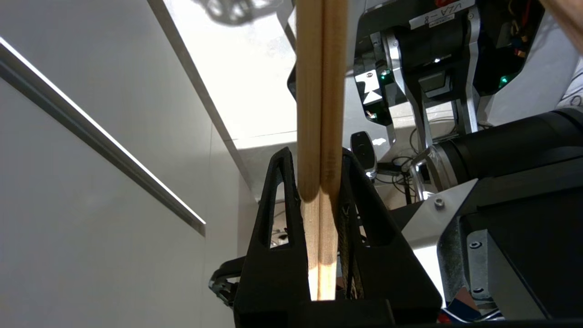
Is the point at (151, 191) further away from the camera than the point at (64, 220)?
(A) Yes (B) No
A

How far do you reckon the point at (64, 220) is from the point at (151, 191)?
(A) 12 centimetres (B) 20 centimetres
B

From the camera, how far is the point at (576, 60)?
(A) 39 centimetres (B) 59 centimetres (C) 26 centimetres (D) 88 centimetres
B

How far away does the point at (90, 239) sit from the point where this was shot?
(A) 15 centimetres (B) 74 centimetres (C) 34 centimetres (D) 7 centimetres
C

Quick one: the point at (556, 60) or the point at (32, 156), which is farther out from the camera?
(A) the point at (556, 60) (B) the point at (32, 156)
A

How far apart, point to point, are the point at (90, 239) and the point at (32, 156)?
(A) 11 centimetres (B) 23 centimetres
A

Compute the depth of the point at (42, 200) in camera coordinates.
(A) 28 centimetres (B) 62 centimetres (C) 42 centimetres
A

